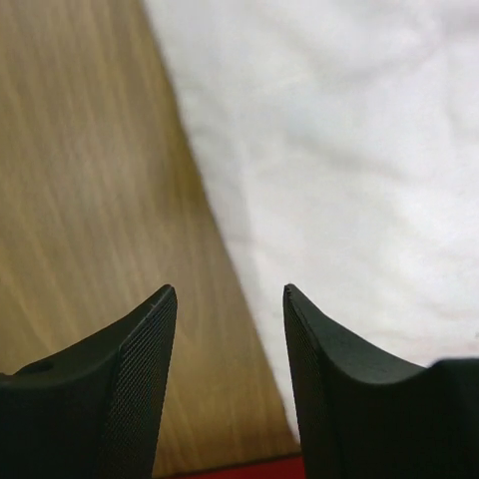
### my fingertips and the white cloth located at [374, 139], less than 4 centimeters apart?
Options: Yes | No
No

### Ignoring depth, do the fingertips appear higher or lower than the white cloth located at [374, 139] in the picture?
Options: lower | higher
lower

